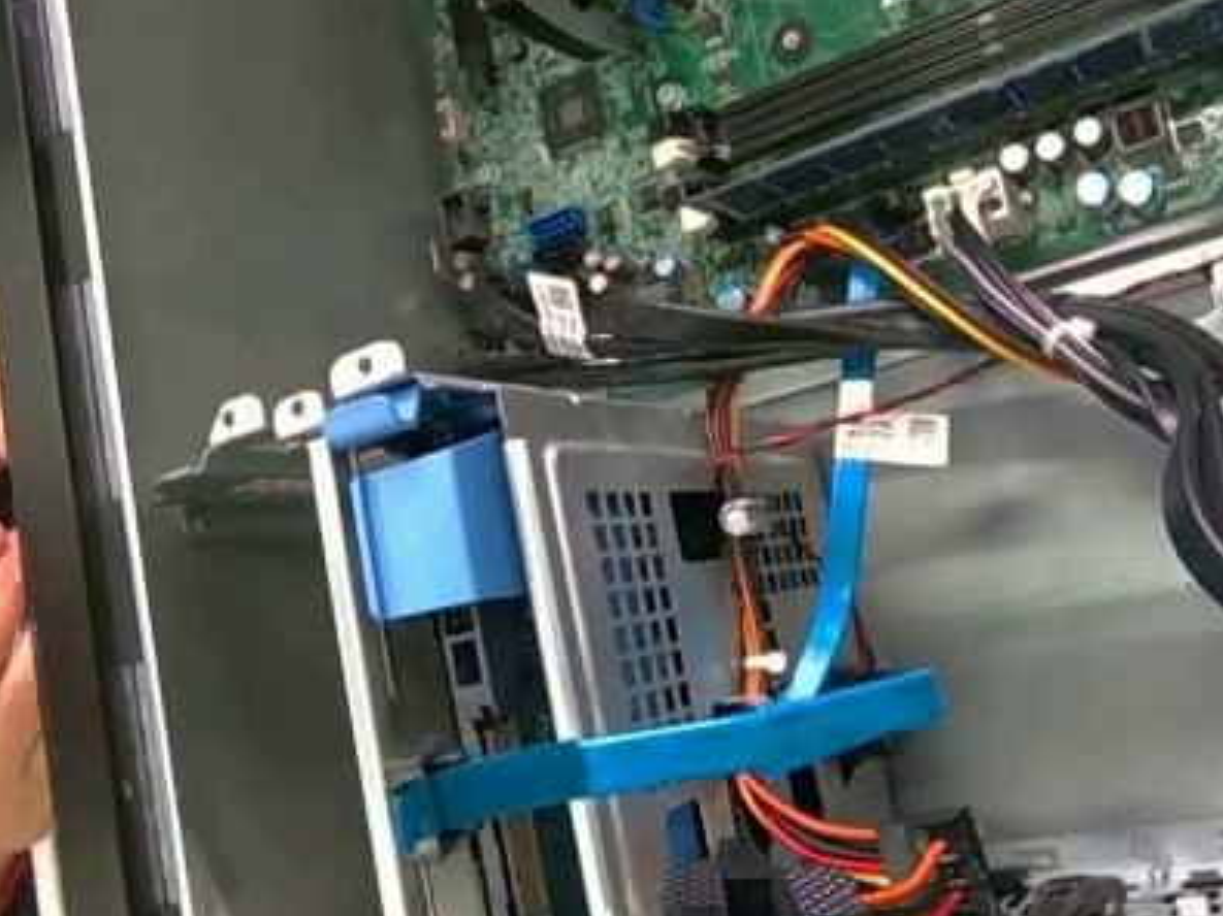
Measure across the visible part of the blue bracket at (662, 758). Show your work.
True size ≈ 9.5 cm
Opposite edges: (396, 813), (942, 702)
Size in pixels = sqrt((942 - 396)^2 + (813 - 702)^2) = 557 px
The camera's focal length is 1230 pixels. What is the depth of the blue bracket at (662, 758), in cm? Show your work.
Depth = focal length * true size / size in pixels = 1230 * 9.5 / 557 = 21.0 cm
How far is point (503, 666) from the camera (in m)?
0.21
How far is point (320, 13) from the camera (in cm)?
35.0
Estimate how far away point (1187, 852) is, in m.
0.29
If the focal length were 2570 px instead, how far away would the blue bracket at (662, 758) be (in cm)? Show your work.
Depth = focal length * true size / size in pixels = 2570 * 9.5 / 557 = 43.8 cm
